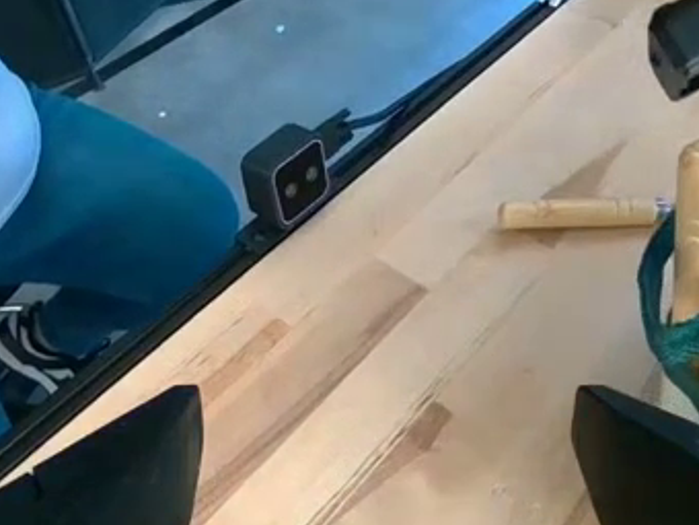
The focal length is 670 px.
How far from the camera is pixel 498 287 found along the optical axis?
386 mm

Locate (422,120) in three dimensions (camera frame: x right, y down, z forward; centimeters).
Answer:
(5.2, -10.2, 48.7)

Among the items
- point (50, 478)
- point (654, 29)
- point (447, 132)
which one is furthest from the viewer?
point (447, 132)

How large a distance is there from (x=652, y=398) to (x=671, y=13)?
203mm

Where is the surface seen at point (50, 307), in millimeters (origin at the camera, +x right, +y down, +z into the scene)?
(-432, 66, 950)

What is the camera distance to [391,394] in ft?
1.129

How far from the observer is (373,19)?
7.048ft

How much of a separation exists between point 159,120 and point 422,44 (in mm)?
810

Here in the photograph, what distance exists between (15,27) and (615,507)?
6.830ft

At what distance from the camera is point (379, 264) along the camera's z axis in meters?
0.402

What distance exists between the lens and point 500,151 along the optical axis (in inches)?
18.20

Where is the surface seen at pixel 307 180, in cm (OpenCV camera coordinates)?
(-2.6, -4.9, 40.6)

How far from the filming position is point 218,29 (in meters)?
2.185

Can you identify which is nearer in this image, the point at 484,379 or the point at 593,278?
the point at 484,379

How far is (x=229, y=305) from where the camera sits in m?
0.387

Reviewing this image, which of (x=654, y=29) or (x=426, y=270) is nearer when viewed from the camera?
(x=654, y=29)

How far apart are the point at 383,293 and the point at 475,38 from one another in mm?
1821

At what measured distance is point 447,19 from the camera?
2.115 metres

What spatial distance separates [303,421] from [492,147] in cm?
23.8

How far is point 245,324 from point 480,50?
0.307 metres

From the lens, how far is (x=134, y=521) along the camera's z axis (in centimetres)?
7.6

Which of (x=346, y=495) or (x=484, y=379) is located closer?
(x=346, y=495)

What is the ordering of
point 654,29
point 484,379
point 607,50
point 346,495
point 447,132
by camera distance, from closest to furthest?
point 654,29 → point 346,495 → point 484,379 → point 447,132 → point 607,50
